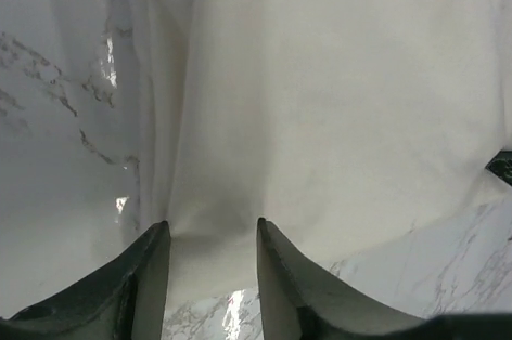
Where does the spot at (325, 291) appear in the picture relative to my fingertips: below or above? below
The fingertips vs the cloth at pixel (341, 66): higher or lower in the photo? lower
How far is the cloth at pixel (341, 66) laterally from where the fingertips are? right by 5.0 centimeters
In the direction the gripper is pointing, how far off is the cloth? about 5.5 centimeters
